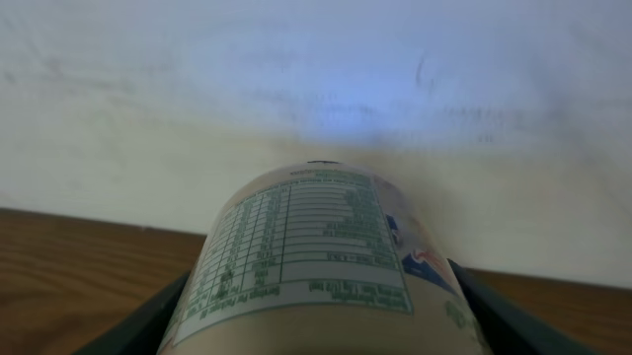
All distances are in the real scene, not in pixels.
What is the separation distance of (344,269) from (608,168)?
182 millimetres

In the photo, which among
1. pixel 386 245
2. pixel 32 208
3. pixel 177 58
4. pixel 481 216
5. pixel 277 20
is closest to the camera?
pixel 386 245

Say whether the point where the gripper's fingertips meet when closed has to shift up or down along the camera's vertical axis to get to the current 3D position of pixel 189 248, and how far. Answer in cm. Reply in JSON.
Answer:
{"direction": "down", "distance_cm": 2.8}

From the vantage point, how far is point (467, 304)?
0.223ft

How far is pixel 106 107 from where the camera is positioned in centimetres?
19.0

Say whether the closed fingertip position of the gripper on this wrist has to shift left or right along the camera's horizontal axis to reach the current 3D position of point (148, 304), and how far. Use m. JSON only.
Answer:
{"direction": "left", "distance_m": 0.035}

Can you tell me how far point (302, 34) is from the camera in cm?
14.2

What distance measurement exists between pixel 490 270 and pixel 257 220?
0.239m

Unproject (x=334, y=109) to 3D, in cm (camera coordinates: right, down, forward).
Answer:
(1.1, -3.5, 16.7)

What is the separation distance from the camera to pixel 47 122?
20.7cm

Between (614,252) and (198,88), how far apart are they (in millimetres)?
280

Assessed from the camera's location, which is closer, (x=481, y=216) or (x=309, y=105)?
(x=309, y=105)

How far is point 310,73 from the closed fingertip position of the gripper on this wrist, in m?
0.104

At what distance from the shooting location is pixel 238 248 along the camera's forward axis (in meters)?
0.069

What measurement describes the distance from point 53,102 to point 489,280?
1.079 feet

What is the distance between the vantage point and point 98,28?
156mm

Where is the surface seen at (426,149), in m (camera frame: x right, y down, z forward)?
(0.062, -0.015, 0.175)

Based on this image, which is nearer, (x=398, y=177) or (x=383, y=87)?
(x=383, y=87)

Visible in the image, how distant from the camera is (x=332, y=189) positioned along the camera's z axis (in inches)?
3.19

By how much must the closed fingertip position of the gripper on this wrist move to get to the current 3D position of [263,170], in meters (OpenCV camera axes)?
(-0.032, -0.039, 0.111)

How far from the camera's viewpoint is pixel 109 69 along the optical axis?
0.171m

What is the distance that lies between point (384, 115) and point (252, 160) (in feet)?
0.283

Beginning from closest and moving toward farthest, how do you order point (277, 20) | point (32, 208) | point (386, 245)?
point (386, 245) < point (277, 20) < point (32, 208)

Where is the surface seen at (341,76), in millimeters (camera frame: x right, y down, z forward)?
(13, -48, 153)

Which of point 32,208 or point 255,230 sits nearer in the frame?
point 255,230

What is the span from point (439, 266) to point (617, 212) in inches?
7.39

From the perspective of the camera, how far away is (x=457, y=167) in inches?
7.10
